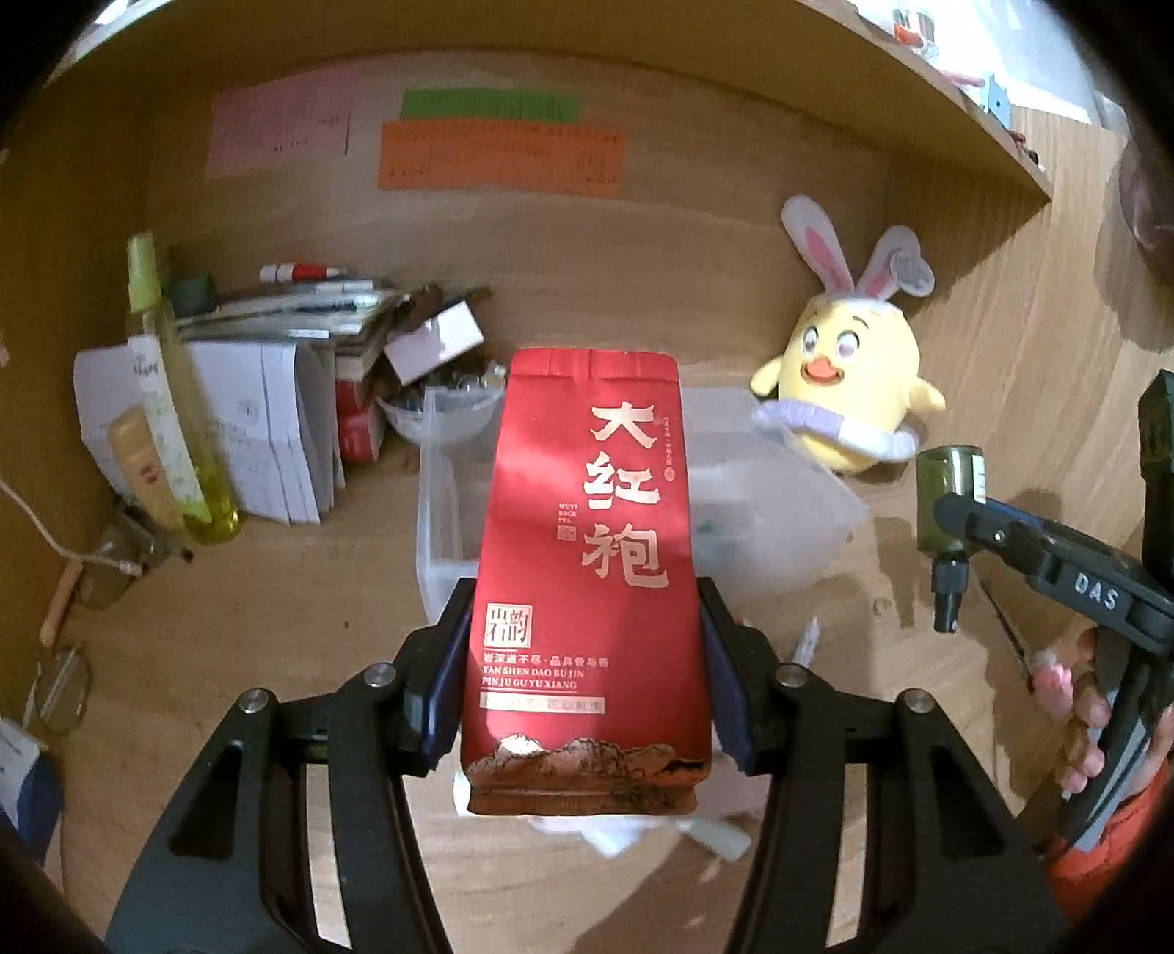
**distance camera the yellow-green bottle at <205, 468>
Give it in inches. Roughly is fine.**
about 9 inches

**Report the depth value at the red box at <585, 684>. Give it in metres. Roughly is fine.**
about 0.09 metres

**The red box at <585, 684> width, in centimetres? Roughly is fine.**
about 5 centimetres

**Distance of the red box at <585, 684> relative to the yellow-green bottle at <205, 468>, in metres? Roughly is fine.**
about 0.30 metres

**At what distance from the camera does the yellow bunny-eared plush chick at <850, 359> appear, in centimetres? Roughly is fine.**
about 35 centimetres

